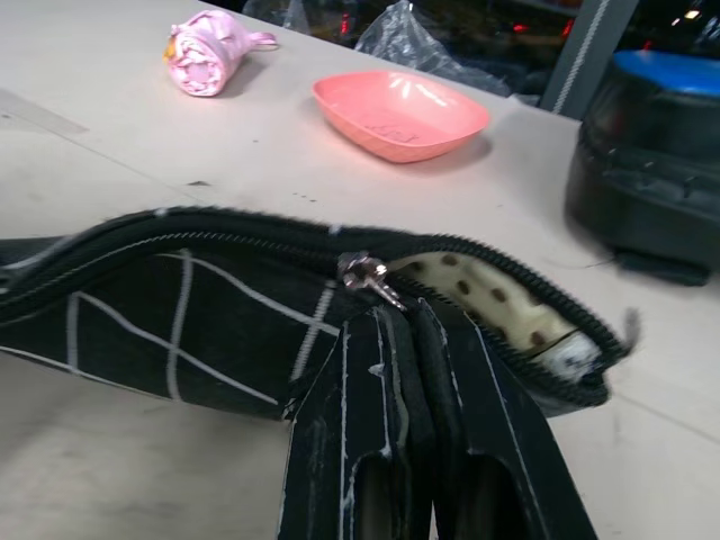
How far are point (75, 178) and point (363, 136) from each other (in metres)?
0.205

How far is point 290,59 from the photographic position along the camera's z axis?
1.668ft

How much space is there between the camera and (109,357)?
136 mm

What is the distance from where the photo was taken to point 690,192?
255 mm

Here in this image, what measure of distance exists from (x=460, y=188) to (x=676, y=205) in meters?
0.144

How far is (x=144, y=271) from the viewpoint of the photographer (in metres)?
0.105

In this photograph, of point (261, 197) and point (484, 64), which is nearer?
point (261, 197)

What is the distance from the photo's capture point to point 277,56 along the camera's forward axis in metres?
0.507

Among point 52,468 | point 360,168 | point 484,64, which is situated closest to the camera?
point 52,468

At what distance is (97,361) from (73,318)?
0.065 ft

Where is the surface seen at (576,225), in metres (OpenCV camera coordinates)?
(0.169, -0.034, 0.337)

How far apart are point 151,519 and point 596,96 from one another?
0.357m

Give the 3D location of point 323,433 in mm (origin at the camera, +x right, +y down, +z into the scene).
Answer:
(-4, 22, 60)

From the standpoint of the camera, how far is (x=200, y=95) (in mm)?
397

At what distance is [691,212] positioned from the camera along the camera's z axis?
0.849ft

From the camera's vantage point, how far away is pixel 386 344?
74 millimetres

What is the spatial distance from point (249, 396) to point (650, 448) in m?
0.189

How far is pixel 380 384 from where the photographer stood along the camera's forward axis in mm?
65

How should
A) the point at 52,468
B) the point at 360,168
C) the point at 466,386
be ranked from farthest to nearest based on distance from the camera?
1. the point at 360,168
2. the point at 52,468
3. the point at 466,386

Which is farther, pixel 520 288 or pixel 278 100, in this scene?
pixel 278 100

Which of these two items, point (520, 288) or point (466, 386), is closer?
point (466, 386)

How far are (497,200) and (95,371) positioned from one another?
296 mm

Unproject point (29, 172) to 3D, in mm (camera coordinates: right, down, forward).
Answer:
(-210, -64, 285)
